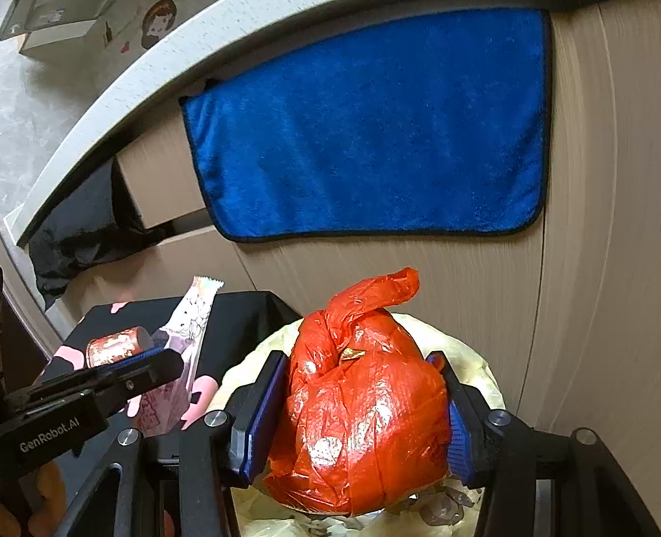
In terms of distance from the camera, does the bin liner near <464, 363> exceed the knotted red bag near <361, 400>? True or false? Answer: true
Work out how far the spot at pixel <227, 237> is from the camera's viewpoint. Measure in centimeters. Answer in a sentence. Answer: The spot at pixel <227, 237> sits about 36.3 centimetres away.
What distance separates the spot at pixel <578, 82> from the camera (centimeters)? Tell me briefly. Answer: Looks like 17.1 centimetres.
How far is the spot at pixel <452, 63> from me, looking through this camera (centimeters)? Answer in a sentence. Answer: The depth is 20.5 centimetres.
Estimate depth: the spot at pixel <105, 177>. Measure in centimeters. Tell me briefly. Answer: About 36.1 centimetres from the camera.
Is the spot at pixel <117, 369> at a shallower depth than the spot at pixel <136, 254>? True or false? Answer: true
